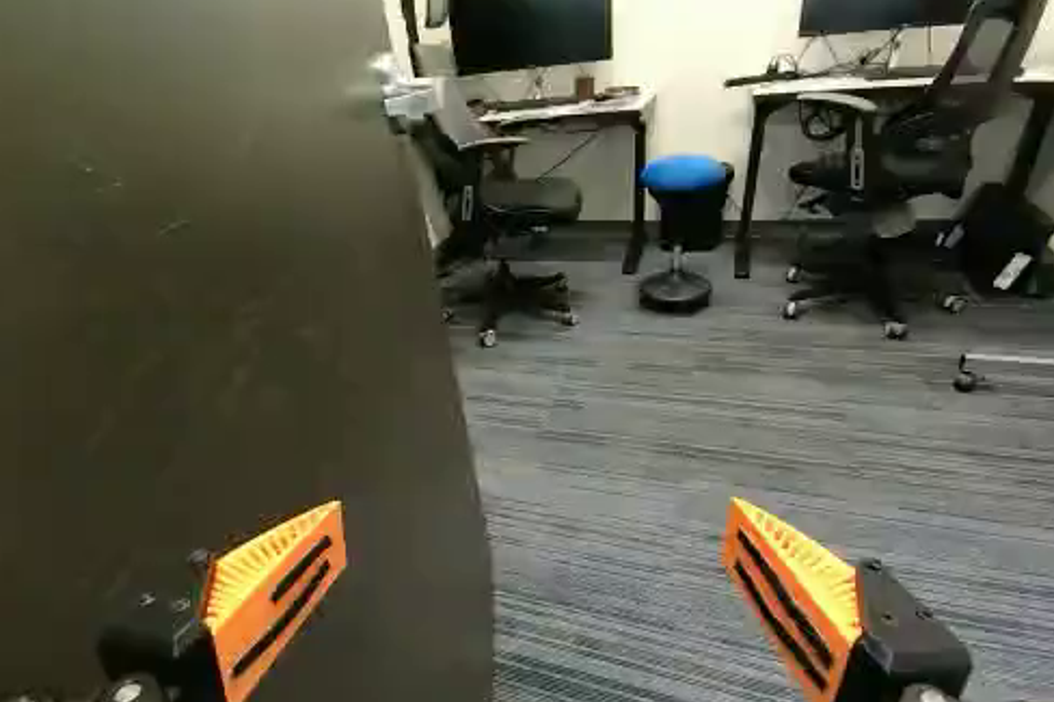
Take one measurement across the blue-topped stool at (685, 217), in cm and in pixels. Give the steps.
Physical size ≈ 61.8 cm
Edges: (684, 312), (687, 154)
Size in pixels = √((687 - 684)² + (312 - 154)²) = 158 px
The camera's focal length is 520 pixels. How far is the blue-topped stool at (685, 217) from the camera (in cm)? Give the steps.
Depth = focal length · physical size / size in pixels = 520 · 61.8 / 158 = 203.4 cm
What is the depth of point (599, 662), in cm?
102.0
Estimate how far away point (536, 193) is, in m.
2.020
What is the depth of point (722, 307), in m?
2.218
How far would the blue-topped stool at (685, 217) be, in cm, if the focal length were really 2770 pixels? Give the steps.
Depth = focal length · physical size / size in pixels = 2770 · 61.8 / 158 = 1083.5 cm
